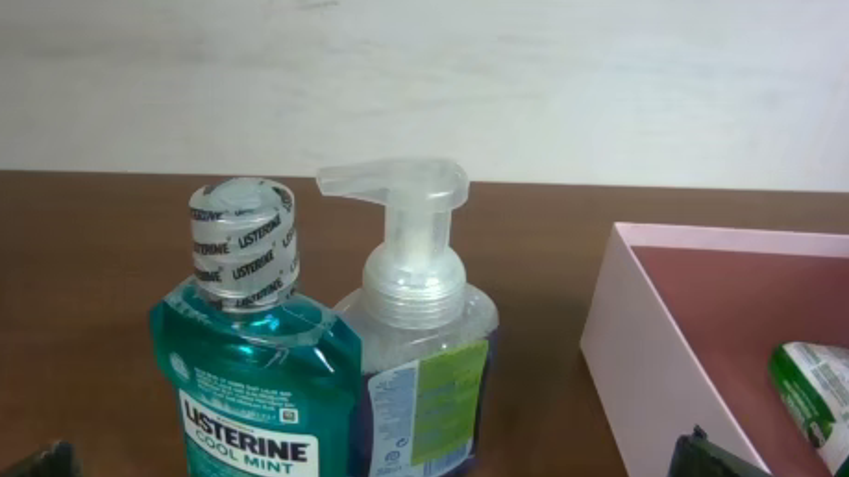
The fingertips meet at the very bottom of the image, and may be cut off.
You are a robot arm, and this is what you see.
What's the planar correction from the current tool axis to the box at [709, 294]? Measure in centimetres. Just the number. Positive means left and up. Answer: -20, -11
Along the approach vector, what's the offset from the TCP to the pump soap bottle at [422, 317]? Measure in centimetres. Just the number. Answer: 13
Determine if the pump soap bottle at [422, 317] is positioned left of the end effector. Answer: Nope.
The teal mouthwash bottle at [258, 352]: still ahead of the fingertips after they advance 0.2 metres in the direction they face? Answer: Nope.
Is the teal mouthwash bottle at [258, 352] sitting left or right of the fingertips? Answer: left
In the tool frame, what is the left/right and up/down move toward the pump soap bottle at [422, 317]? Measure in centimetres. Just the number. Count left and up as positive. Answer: -2, -5
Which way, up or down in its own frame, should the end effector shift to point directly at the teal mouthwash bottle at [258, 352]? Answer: down
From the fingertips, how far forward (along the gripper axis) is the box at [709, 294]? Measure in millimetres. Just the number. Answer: 251
